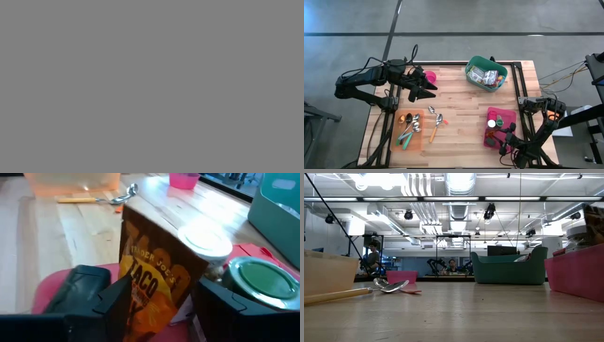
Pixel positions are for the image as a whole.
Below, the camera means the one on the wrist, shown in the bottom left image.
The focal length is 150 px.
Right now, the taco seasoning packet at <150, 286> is 1.6 centimeters from the gripper tips.
